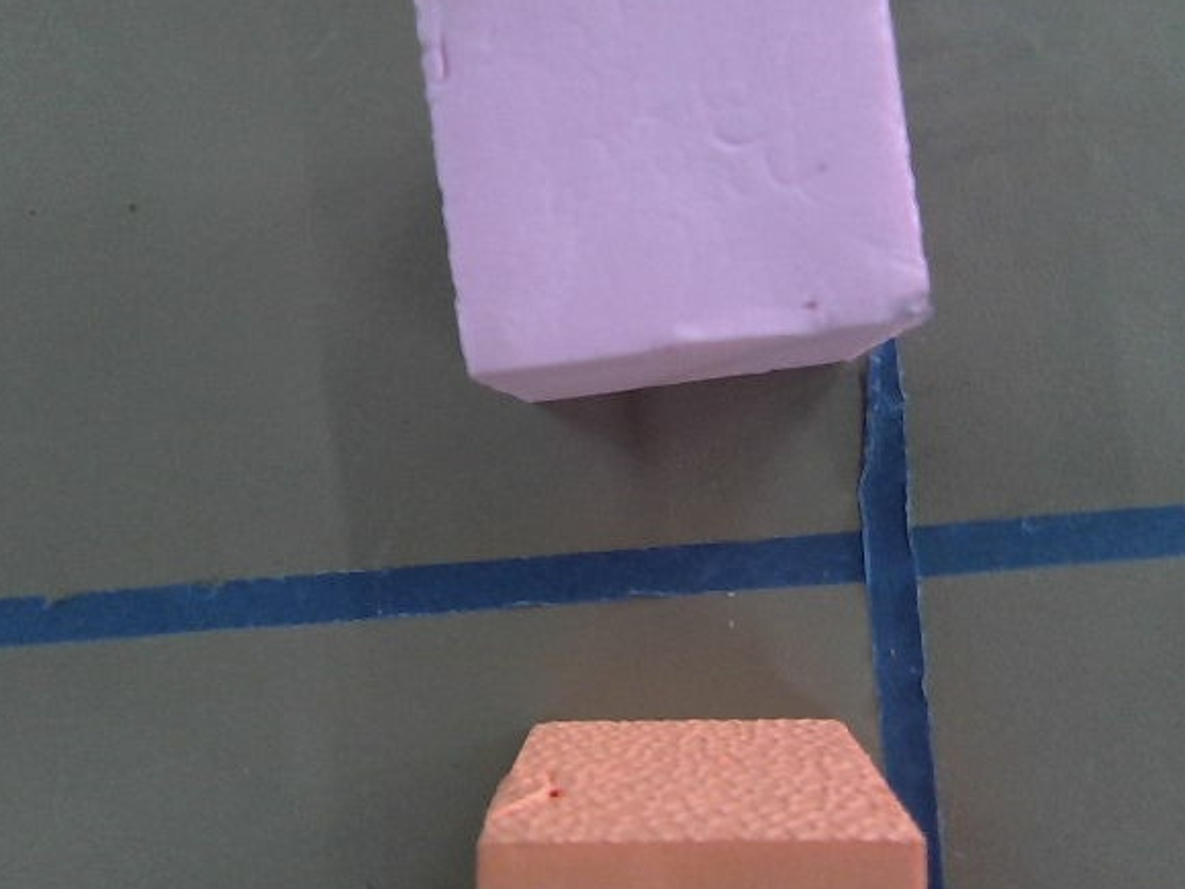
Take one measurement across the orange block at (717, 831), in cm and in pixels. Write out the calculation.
Actual size ~ 5.1 cm
Opposite edges: (483, 831), (918, 831)
Apparent size = 918 - 483 = 435 px
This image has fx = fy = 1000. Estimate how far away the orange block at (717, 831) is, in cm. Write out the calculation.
Depth = focal length * actual size / apparent size = 1000 * 5.1 / 435 = 11.7 cm
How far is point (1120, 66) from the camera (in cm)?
17.0
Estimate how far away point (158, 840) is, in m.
0.17
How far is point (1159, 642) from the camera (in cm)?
16.8
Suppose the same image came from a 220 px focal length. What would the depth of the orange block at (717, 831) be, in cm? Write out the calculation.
Depth = focal length * actual size / apparent size = 220 * 5.1 / 435 = 2.6 cm
